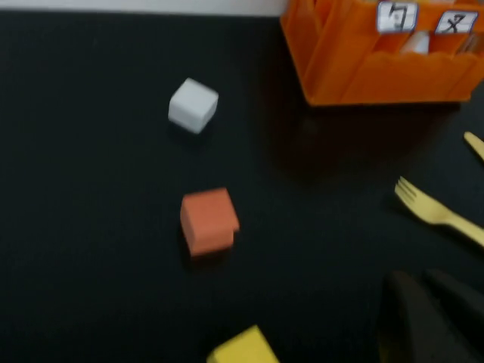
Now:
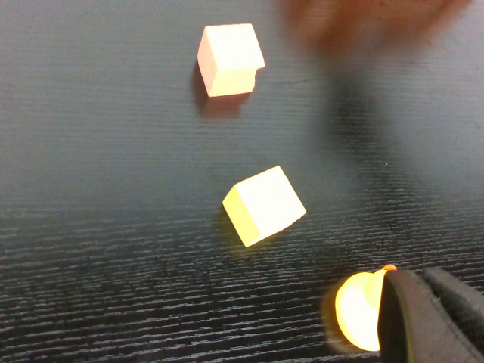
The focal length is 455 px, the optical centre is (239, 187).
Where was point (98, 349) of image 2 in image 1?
out of view
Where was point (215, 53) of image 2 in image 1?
[192, 223]
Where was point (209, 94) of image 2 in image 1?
[192, 254]
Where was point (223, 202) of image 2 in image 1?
out of view
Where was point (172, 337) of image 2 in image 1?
out of view
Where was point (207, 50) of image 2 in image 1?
[186, 217]
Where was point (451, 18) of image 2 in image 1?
[422, 146]
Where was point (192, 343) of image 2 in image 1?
out of view
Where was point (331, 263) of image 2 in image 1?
out of view
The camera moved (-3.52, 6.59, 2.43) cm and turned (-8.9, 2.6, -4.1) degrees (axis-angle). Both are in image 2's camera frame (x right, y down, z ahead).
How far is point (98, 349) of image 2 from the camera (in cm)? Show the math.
In image 1: out of view, so can't triangulate
Depth ≈ 26.9 cm
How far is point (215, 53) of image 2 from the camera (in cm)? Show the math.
In image 1: (192, 223)
Lens distortion: small
Corrected for the turn = (192, 223) rotated by (8.9, -2.6, 4.1) degrees = (171, 148)
Shift in y = 148 - 53 = 95 px
Pixels from centre = 148 - 187 = -39 px
Depth = (focal length · move down - pixels from centre · move ahead) / shift = (455 · 6.59 - (-39) · 2.43) / 95 = (2998.45 - (-94.77)) / 95 = 3093.22 / 95 = 32.6 cm
